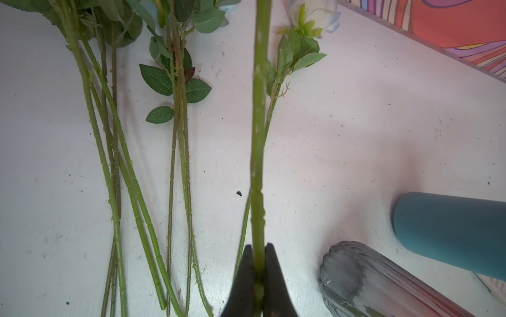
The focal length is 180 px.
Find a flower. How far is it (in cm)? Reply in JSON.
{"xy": [313, 14], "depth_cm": 26.2}
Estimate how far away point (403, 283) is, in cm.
18.2
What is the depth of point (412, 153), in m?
0.349
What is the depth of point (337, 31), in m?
0.328
